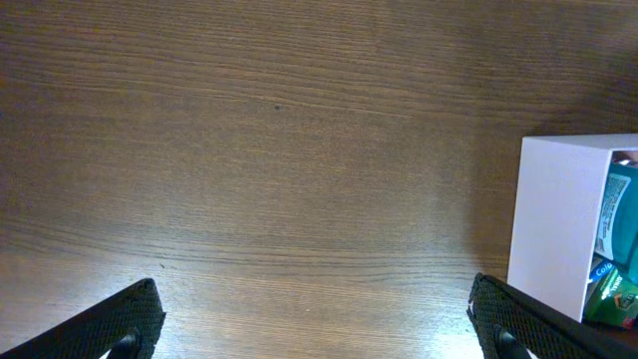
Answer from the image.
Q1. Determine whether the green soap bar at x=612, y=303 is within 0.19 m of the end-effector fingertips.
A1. nope

